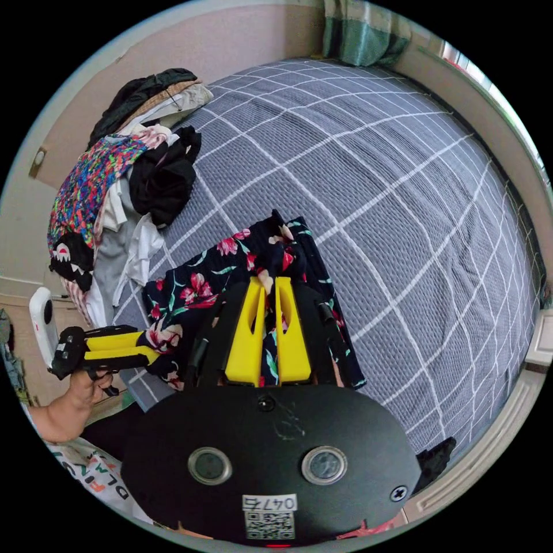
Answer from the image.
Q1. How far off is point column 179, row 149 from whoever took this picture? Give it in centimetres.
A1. 27.6 centimetres

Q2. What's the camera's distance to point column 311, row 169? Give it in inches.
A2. 11.0 inches

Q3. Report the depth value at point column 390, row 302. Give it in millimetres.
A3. 256 millimetres

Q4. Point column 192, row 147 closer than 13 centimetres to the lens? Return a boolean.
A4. False

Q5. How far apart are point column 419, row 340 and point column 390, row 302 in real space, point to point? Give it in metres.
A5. 0.114 metres

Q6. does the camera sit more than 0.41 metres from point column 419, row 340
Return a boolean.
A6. False

